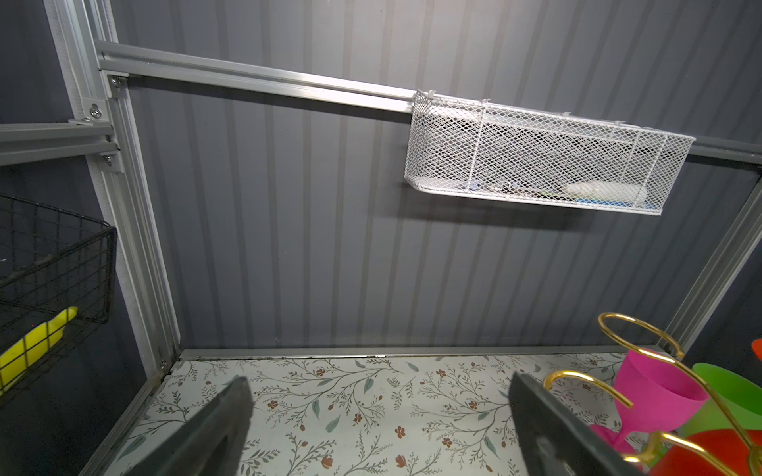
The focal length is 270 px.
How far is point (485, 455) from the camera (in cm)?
41.0
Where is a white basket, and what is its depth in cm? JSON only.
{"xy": [482, 149], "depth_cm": 33.8}
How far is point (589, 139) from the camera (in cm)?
37.6
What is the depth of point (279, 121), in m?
0.412
